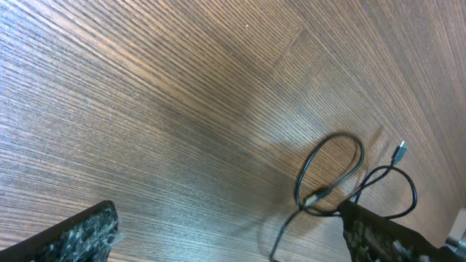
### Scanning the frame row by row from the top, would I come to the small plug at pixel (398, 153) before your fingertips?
yes

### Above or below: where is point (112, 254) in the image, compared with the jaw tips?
below

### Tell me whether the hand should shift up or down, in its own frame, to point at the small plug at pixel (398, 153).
down

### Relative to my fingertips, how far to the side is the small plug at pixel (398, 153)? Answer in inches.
right: 8.4

